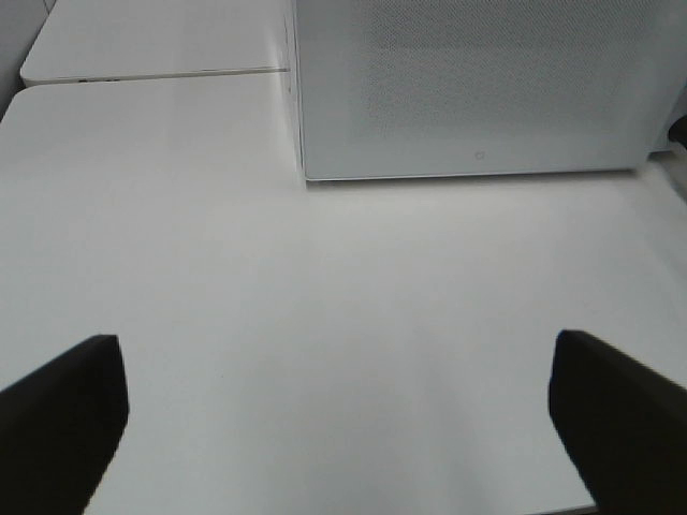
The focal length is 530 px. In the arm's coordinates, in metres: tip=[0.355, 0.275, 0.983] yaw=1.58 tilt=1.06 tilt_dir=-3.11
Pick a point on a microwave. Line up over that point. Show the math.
Microwave: pixel (409, 88)
Where the gripper would land: below the picture
Gap right in the picture ≈ 0.054 m
Gap up in the picture ≈ 0.330 m
Picture right, in the arm's axes = (cos(yaw), sin(yaw)) = (cos(1.58), sin(1.58)) = (-0.009, 1.000)
Picture up, in the arm's axes = (-sin(yaw), cos(yaw)) = (-1.000, -0.009)
Move = gap right * picture right + gap up * picture up = 0.054 * (-0.009, 1.000) + 0.330 * (-1.000, -0.009) = (-0.330, 0.051) m
Target = tip + move = (0.355, 0.275) + (-0.330, 0.051) = (0.025, 0.326) m
Length of the move = sqrt((-0.330)^2 + 0.051^2) = 0.334 m
Lined up before the move (within 0.02 m)? 0.334 >= 0.02, so no
